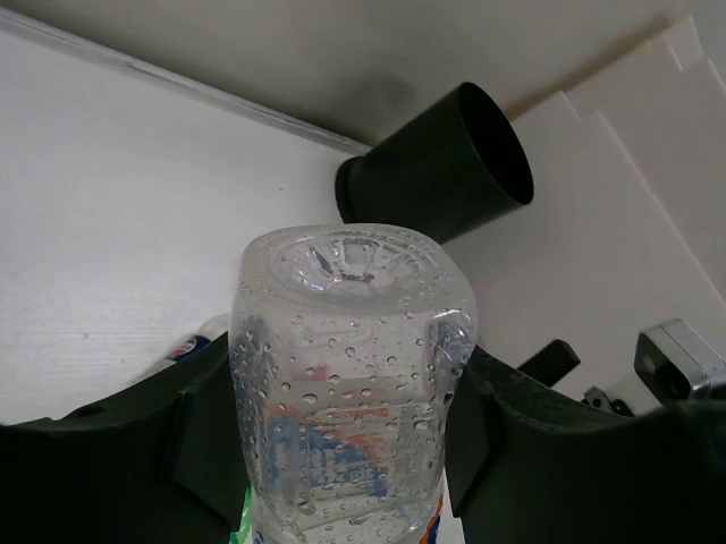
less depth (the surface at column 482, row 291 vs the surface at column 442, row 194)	The surface at column 442, row 194.
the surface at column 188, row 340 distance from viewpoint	45.7 cm.
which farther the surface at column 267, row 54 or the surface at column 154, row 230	The surface at column 267, row 54.
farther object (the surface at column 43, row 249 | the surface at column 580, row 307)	The surface at column 580, row 307.
